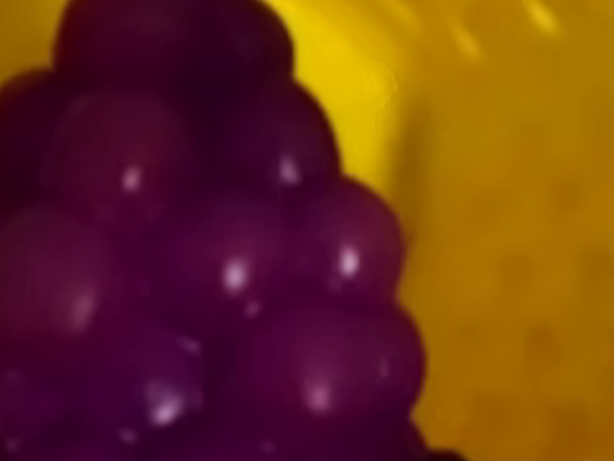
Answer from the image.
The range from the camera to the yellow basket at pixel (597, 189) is 188 mm.
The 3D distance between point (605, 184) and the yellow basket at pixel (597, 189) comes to 3 mm.
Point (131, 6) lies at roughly 122 mm from the camera.
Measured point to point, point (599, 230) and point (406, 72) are 67 mm apart.
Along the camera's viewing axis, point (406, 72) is 231 mm out.
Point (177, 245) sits 112 mm from the camera.
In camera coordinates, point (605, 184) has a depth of 186 mm.
